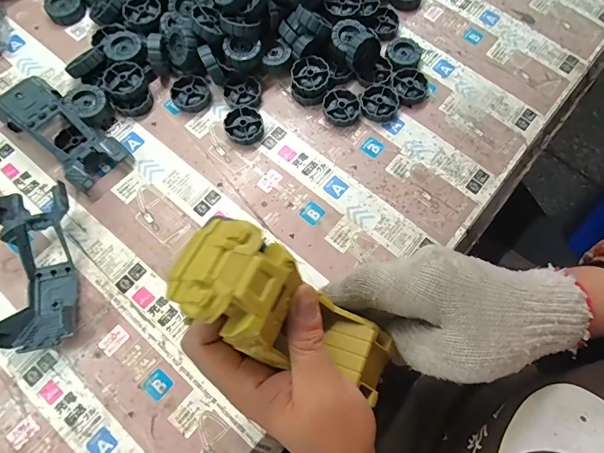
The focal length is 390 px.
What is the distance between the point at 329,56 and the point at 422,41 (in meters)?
0.115

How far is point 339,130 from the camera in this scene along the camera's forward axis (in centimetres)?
41.5

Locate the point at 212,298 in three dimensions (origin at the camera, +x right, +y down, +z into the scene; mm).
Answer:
(-41, 34, 190)

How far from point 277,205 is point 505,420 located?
26.1cm

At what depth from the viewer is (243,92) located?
16.57 inches

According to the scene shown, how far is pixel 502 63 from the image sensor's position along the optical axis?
0.424m

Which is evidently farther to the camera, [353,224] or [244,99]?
[244,99]

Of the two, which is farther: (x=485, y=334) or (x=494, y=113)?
(x=494, y=113)

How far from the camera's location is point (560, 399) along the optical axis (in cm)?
23.8

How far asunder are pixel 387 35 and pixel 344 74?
0.251ft

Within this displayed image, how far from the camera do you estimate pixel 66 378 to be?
353 millimetres

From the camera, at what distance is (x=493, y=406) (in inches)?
11.10

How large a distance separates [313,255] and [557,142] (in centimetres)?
108.7

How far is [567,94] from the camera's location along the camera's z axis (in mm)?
405

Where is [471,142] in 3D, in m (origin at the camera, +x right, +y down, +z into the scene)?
(0.179, -0.089, 0.398)

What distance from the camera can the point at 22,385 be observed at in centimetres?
35.6

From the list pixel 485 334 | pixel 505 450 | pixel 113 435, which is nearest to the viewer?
pixel 485 334

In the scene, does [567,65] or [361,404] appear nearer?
[361,404]

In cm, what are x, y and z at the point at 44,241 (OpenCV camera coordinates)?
(-23.7, 1.4, 39.0)

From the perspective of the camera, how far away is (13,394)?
1.162 feet

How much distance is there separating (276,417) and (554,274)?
0.204m

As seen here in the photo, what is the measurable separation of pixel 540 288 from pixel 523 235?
269 millimetres

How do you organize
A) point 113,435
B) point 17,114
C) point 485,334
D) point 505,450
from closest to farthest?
point 485,334, point 505,450, point 113,435, point 17,114
